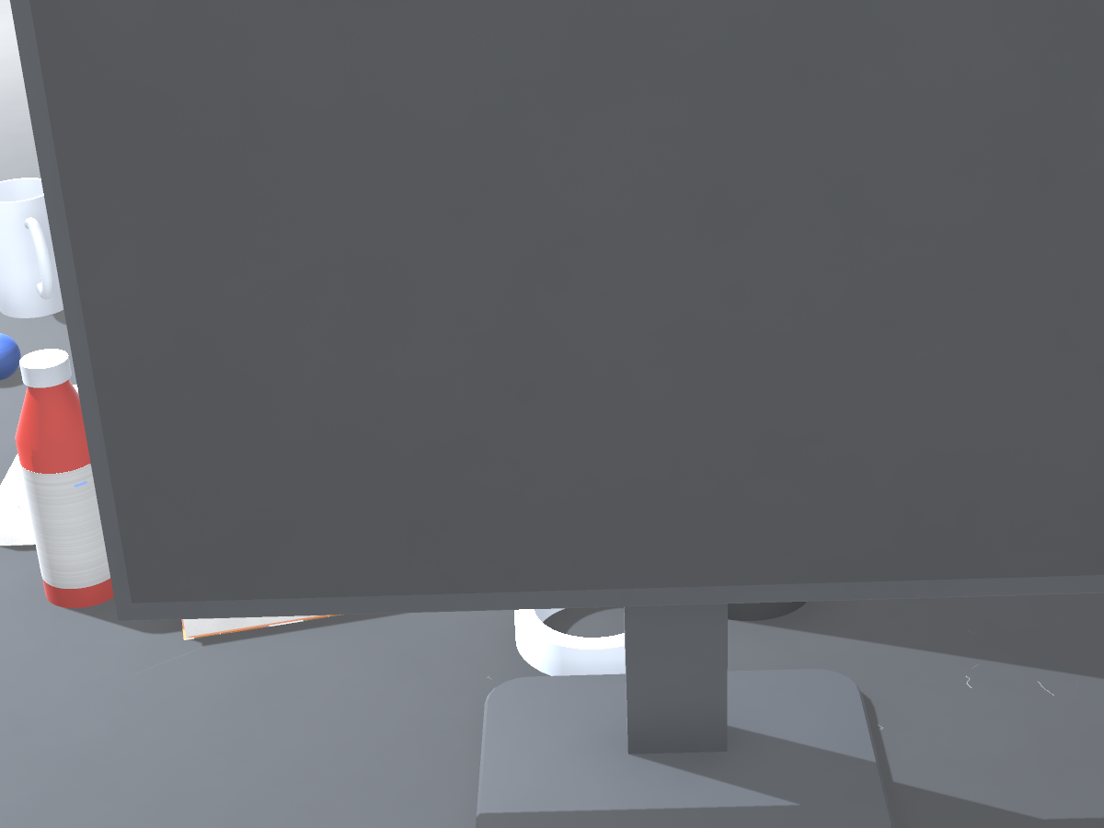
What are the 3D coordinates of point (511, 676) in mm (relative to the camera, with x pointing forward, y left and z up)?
(1099, 25, -159)

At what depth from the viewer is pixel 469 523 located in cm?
93.4

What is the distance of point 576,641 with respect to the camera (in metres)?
1.087

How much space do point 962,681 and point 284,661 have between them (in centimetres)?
41.2

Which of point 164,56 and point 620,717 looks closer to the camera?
point 164,56

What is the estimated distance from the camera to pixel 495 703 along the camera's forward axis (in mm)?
1058

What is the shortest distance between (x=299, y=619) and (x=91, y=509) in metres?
0.151

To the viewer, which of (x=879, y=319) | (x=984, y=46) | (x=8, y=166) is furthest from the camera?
(x=8, y=166)

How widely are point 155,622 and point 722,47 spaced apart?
567 millimetres

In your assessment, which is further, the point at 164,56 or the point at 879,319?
the point at 879,319

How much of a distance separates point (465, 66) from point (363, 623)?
450mm

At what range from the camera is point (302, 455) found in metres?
0.917

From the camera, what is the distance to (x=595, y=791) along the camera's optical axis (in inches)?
38.67

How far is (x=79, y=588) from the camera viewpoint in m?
1.182

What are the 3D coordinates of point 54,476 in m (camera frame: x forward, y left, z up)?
(1.144, 0.313, -0.039)

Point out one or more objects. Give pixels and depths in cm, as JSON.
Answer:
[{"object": "mug", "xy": [27, 252], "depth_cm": 160.2}]

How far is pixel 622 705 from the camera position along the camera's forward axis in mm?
1052

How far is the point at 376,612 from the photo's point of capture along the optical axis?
95.9 centimetres
